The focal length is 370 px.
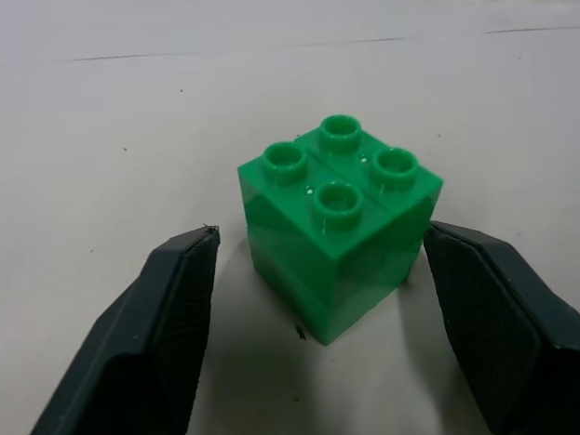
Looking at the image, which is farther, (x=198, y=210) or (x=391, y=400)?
(x=198, y=210)

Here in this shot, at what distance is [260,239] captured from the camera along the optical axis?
0.092m

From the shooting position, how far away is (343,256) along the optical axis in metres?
0.069

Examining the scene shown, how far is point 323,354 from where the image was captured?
93 mm

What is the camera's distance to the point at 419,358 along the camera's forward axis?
9.2cm

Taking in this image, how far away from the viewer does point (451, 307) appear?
0.084 meters

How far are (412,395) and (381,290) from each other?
0.025 m

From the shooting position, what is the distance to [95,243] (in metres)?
0.118

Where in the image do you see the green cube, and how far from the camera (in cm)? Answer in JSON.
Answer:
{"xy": [338, 230], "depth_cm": 7.2}

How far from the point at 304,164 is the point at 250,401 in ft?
0.185

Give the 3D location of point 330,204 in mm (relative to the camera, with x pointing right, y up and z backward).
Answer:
(9, 3, -78)

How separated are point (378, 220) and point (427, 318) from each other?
0.137 feet

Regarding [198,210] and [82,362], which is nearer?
[82,362]

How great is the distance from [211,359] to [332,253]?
0.150 ft

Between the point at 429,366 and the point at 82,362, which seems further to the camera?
the point at 429,366

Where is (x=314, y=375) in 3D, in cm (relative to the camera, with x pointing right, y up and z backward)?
(0.6, -3.9, -9.0)

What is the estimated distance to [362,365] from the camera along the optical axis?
91 millimetres

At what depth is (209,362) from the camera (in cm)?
9.1
